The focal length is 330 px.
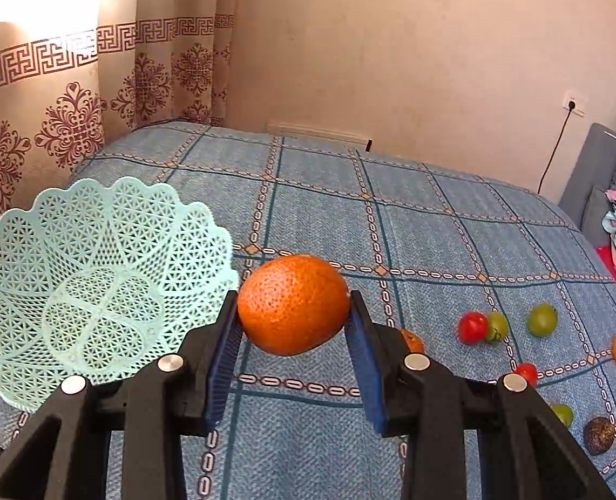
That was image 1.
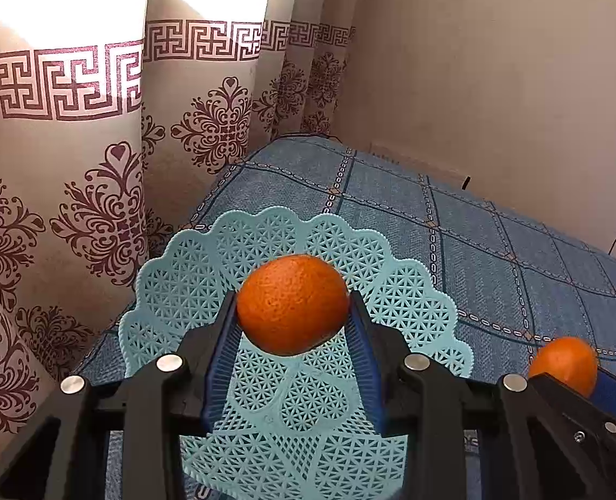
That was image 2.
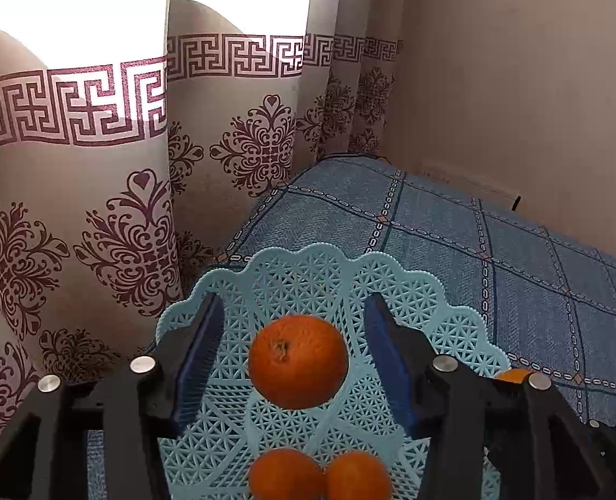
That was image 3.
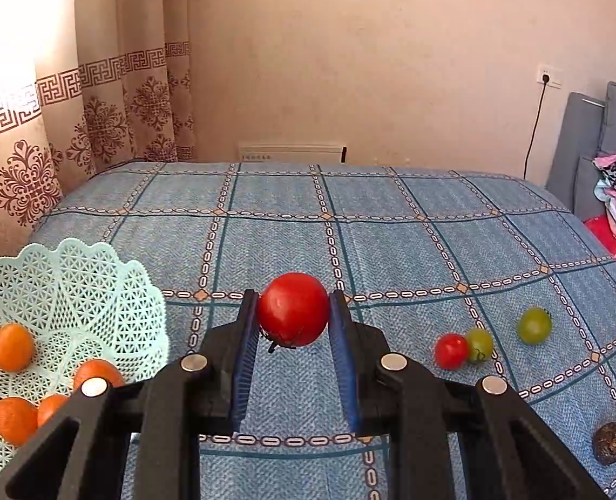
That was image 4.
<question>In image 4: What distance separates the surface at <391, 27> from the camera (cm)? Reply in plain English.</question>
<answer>Somewhere near 97.5 centimeters.</answer>
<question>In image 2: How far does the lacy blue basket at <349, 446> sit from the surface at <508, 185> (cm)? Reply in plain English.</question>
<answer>It's about 132.1 centimeters.</answer>
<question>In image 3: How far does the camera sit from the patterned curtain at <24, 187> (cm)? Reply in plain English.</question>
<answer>I'd say 17.4 centimeters.</answer>
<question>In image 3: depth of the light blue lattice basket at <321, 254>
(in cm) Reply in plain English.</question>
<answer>Roughly 23.9 centimeters.</answer>
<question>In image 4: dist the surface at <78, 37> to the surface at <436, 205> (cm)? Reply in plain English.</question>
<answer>About 66.8 centimeters apart.</answer>
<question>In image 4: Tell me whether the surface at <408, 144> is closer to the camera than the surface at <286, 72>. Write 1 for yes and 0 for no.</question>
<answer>0</answer>
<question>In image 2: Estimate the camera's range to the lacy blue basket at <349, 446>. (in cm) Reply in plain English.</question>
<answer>The depth is 18.4 centimeters.</answer>
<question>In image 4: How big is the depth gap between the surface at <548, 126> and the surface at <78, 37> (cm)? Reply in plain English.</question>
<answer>Estimated 81.9 centimeters.</answer>
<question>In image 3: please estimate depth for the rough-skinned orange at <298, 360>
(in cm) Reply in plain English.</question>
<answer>Maybe 10.6 centimeters.</answer>
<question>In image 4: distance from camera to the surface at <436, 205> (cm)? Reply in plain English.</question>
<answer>Looks like 44.8 centimeters.</answer>
